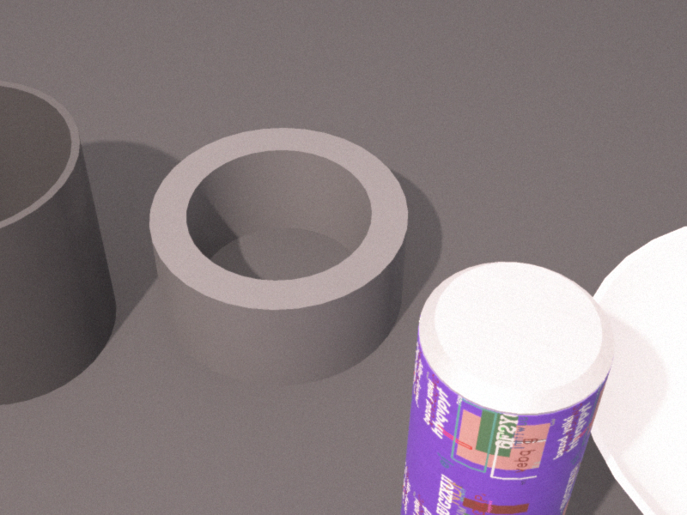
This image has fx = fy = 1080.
distance from camera to pixel (582, 188) ... 52.4 centimetres.
estimated depth of pixel (683, 228) ... 44.1 centimetres.
sensor-to-pixel (208, 278) distance ... 41.7 centimetres.
nearer item, pixel (486, 182) vs pixel (50, 248) ... Pixel (50, 248).
